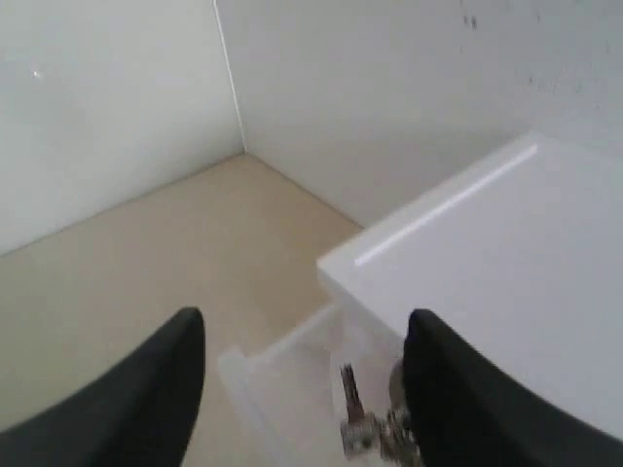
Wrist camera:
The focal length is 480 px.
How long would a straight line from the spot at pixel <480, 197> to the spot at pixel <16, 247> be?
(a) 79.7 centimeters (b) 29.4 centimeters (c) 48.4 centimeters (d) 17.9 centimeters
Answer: a
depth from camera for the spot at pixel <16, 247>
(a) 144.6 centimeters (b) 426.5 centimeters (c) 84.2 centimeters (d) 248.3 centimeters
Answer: c
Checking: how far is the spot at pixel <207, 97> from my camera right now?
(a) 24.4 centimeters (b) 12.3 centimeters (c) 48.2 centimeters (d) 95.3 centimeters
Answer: d
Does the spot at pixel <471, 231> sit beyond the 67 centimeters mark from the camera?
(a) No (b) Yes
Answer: a
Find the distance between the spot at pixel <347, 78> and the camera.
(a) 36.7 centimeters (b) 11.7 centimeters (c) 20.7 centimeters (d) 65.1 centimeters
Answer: d
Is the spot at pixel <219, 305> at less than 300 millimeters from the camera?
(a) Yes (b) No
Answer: b
